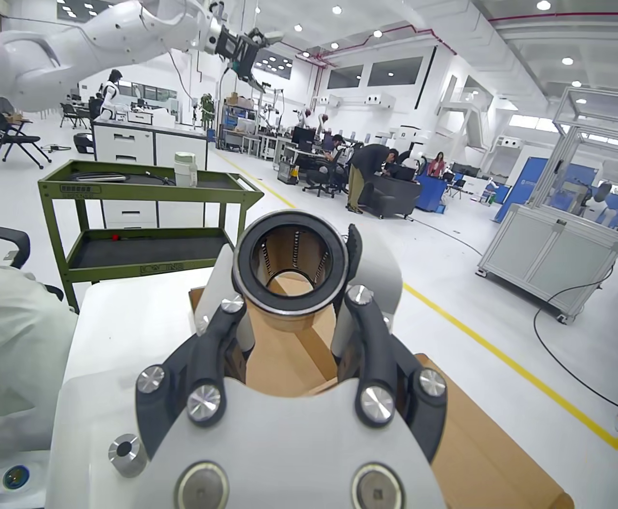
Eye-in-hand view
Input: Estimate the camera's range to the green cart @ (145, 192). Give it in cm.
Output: 76.9 cm.
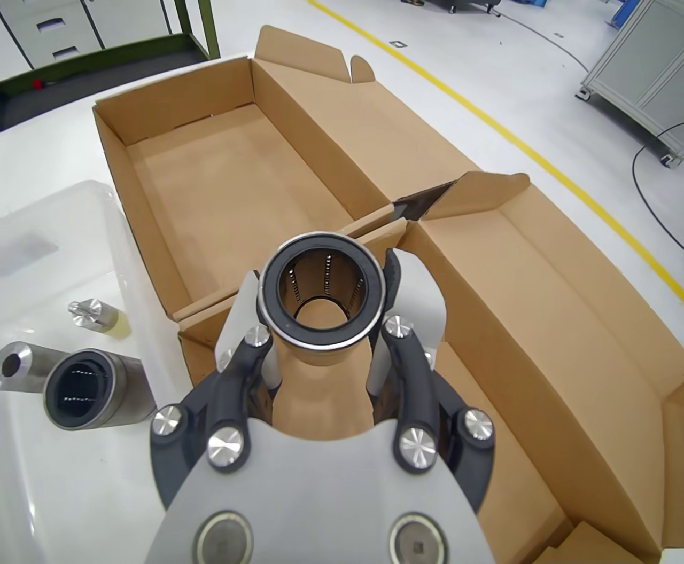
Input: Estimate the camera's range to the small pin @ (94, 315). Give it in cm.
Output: 20.2 cm.
